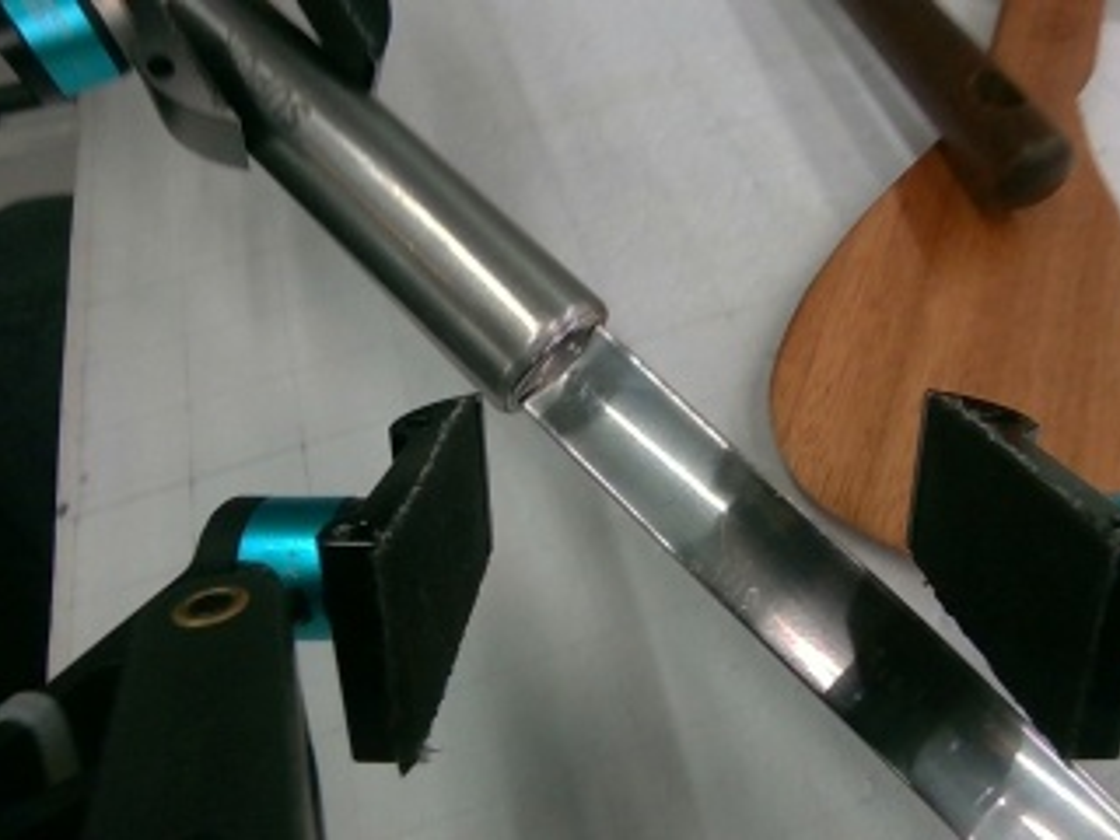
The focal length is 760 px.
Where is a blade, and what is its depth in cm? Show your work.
Location: (838, 624)
Edges: (791, 667), (873, 580)
Apparent size = √((873 − 791)² + (667 − 580)²) = 120 px
True size ≈ 1.4 cm
Depth = focal length × true size ÷ apparent size = 760 × 1.4 ÷ 120 = 8.9 cm
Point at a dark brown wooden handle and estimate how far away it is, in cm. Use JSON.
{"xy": [1006, 145], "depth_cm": 15.2}
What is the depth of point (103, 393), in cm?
16.9
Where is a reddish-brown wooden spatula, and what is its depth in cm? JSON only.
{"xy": [971, 302], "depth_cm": 15.6}
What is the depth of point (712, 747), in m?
0.125
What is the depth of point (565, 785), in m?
0.124
